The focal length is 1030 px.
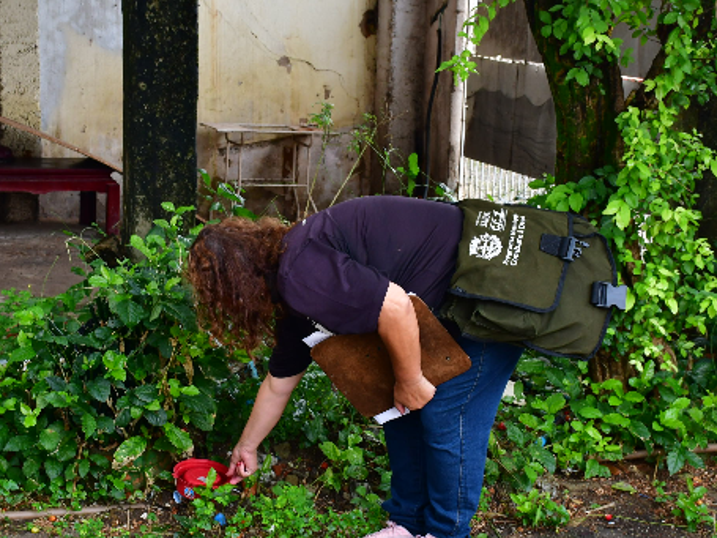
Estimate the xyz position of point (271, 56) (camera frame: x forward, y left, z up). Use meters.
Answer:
(9.83, 0.82, 2.02)

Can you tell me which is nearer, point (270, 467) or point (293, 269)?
point (293, 269)

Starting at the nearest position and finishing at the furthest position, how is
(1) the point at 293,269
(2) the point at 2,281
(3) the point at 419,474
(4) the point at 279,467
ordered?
(1) the point at 293,269 < (3) the point at 419,474 < (4) the point at 279,467 < (2) the point at 2,281

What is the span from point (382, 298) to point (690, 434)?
84.2 inches

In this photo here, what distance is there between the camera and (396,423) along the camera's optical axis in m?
3.47

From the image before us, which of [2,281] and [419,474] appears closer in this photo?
[419,474]

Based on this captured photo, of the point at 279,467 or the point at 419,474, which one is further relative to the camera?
the point at 279,467

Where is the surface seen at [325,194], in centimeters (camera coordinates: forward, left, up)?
(1010, 32, 72)

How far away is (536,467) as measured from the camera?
4.04 meters

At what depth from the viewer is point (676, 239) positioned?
14.8ft

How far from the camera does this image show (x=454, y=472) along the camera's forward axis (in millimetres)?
3350

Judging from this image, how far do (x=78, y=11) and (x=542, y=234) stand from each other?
7.11 m

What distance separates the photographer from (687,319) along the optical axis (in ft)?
15.0

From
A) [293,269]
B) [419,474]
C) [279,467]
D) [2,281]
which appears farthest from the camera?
[2,281]

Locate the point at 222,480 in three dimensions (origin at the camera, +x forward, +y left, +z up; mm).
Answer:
(3897, 516, -805)

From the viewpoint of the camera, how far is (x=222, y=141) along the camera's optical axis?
963 centimetres

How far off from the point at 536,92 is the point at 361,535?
5.16 meters

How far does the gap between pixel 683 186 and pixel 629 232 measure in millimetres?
305

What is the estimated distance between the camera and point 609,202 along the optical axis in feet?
14.6

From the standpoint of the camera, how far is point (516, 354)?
338 centimetres

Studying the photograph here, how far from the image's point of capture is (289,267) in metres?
2.97

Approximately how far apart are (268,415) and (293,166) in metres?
6.62

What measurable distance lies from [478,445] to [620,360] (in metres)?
1.47
